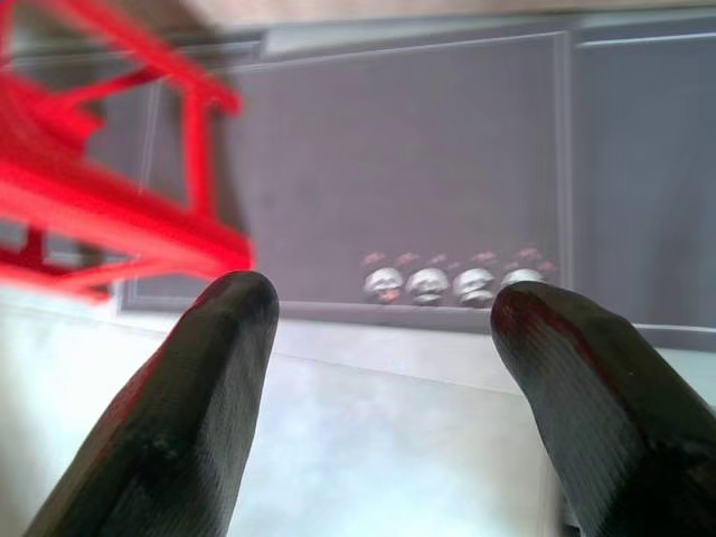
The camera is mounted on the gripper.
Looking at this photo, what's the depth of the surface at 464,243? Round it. 67 centimeters
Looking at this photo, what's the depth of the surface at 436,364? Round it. 66 centimeters
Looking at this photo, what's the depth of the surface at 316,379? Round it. 70 centimeters
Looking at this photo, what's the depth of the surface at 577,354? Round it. 7 centimeters
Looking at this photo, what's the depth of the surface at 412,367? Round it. 67 centimeters
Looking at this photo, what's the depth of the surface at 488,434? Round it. 63 centimeters
